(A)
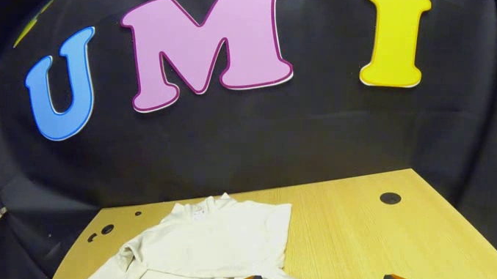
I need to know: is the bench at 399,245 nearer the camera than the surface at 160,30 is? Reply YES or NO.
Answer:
YES
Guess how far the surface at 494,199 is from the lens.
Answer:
41.0 cm
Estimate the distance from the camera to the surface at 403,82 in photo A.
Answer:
50.5 cm
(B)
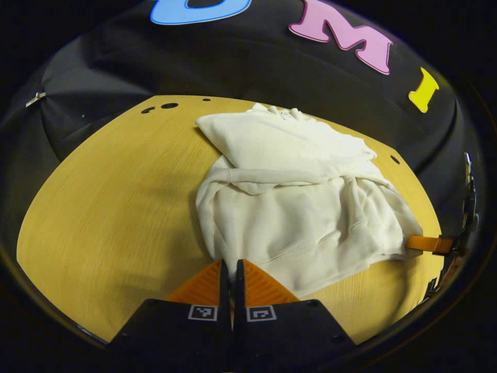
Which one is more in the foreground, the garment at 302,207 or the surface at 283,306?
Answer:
The surface at 283,306
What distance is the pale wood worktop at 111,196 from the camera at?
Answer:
18.3 cm
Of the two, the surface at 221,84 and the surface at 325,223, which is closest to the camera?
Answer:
The surface at 325,223
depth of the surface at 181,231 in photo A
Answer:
54.9 cm
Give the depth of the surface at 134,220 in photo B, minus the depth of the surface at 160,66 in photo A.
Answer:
-34.5 cm
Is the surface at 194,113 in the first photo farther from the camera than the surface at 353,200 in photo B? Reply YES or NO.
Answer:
YES
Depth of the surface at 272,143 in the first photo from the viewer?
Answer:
61.1 cm
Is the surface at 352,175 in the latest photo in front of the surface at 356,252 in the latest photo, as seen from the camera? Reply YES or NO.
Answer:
NO
